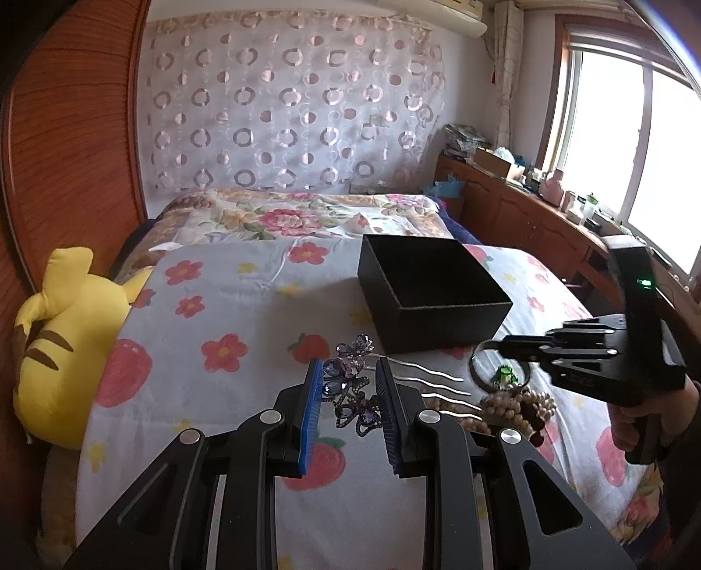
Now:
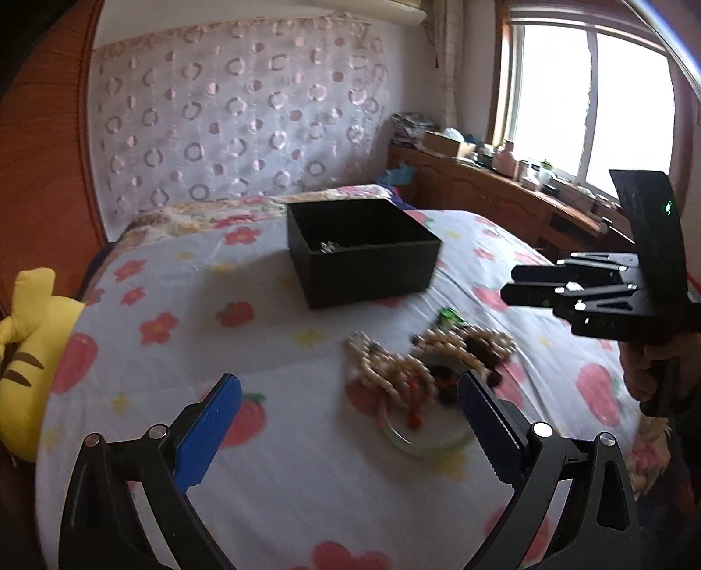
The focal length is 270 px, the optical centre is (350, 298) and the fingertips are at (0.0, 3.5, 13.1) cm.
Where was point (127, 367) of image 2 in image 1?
[190, 391]
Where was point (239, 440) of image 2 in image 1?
[320, 483]
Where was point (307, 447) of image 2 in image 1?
[382, 492]
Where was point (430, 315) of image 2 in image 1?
[489, 369]
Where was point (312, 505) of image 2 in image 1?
[383, 540]
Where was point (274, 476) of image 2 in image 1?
[351, 516]
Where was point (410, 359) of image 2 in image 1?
[476, 420]
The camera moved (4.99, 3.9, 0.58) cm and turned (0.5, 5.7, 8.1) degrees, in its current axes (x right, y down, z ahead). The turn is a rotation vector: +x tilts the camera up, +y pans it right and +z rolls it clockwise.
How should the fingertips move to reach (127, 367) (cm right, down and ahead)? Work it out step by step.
Same point in image 1: (190, 391)
Lens distortion: significant, but it mostly cancels in the depth
With the camera's turn undone = (190, 391) rotated by (-0.5, -5.7, -8.1) degrees = (167, 425)
Disparity in y = 425 − 367 = 58 px
Pixels from centre = 425 − 298 = 127 px
Depth = (focal length × move down − pixels from centre × move ahead) ÷ disparity = (270 × 3.9 − 127 × 0.58) ÷ 58 = (1053 − 73.66) ÷ 58 = 979.34 ÷ 58 = 16.9 cm
Right of the camera ≈ -19.3 cm
Down from the camera ≈ 6.0 cm
From the fingertips = (right, down, depth) − fingertips = (-19.3, 6.0, 16.9) − (0.0, 3.5, 13.1) = (-19.3, 2.5, 3.8) cm
Between the fingers? no
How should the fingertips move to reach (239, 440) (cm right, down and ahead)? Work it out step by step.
Same point in image 1: (320, 483)
Lens distortion: too large to triangulate
Depth by eye ≈ 13.7 cm
Right of the camera ≈ -6.7 cm
Down from the camera ≈ 8.6 cm
From the fingertips = (right, down, depth) − fingertips = (-6.7, 8.6, 13.7) − (0.0, 3.5, 13.1) = (-6.7, 5.1, 0.6) cm
Between the fingers? no
